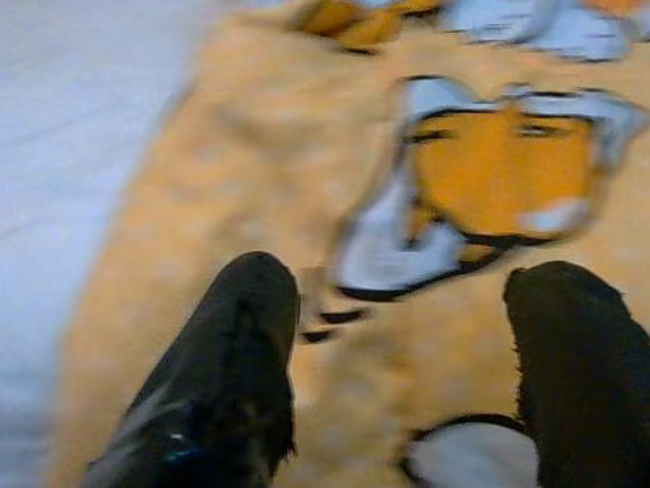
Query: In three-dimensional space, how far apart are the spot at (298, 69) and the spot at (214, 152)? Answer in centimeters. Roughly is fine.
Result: Estimated: 8 cm.
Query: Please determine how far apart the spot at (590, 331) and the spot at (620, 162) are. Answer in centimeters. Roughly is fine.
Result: About 29 cm, straight-line.
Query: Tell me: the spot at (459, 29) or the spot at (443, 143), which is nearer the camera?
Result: The nearer one is the spot at (443, 143).
